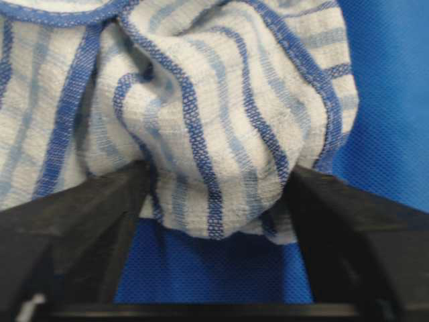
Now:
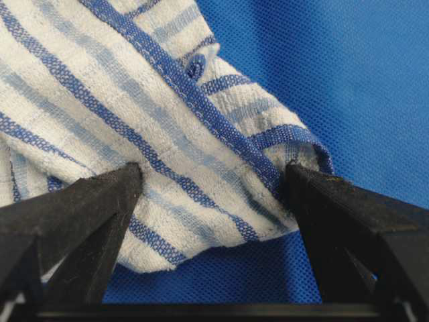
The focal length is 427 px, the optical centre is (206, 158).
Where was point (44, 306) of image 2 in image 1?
on the gripper
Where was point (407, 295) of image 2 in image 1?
on the gripper
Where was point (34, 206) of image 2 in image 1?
on the gripper
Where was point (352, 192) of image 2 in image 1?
on the gripper
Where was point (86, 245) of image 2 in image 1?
on the gripper
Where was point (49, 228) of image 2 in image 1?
on the gripper
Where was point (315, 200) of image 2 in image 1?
on the gripper
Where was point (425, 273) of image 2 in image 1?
on the gripper
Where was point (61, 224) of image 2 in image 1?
on the gripper
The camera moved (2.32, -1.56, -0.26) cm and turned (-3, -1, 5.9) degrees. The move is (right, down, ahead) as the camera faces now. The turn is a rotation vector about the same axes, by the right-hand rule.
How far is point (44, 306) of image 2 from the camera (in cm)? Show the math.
Match in image 1: it moves with the camera, so can't triangulate
Estimated depth ~ 9.4 cm
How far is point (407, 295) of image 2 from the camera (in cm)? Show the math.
Match in image 1: it moves with the camera, so can't triangulate
Estimated depth ~ 8.5 cm
